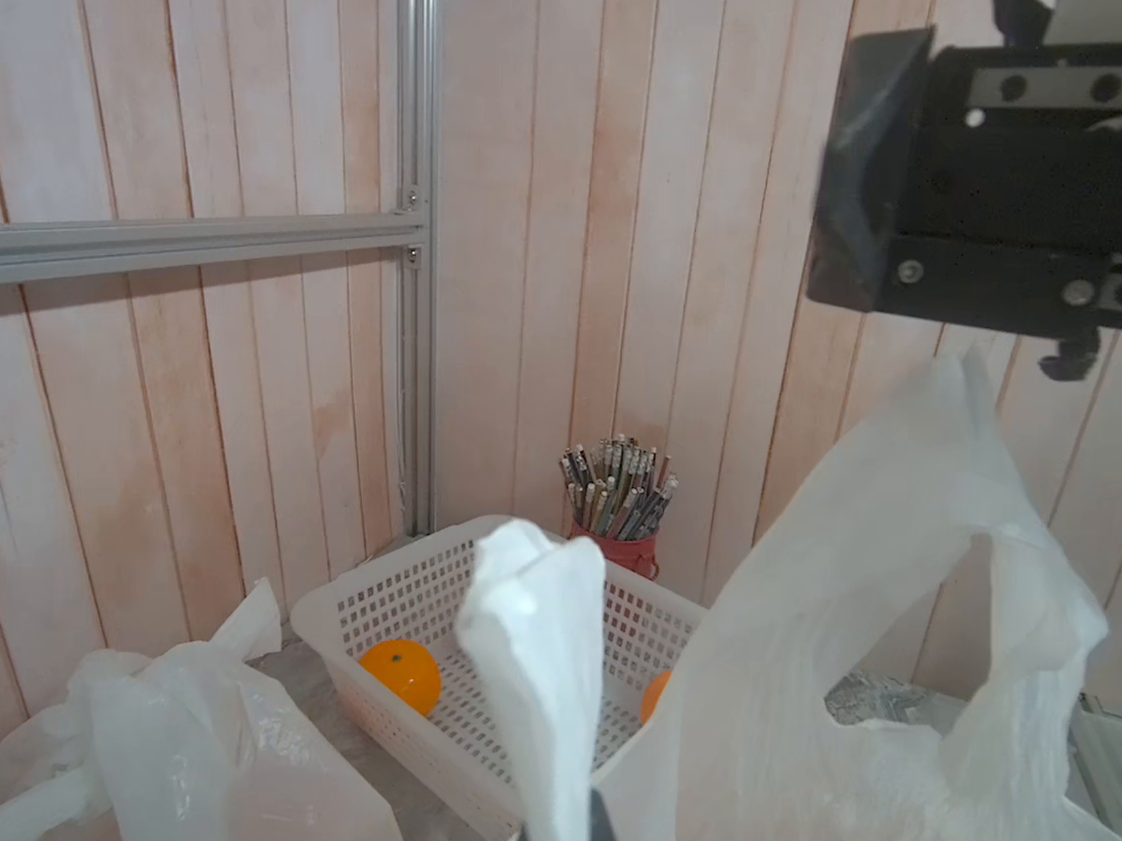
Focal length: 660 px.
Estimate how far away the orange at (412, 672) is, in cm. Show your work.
Physical size ≈ 6.6 cm
Opposite edges: (378, 644), (439, 695)
Apparent size = √((439 - 378)² + (695 - 644)²) = 80 px
Distance = focal length × physical size / apparent size = 660 × 6.6 / 80 = 54.5 cm
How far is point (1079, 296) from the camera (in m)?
0.162
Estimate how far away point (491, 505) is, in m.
0.866
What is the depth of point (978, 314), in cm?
17.3
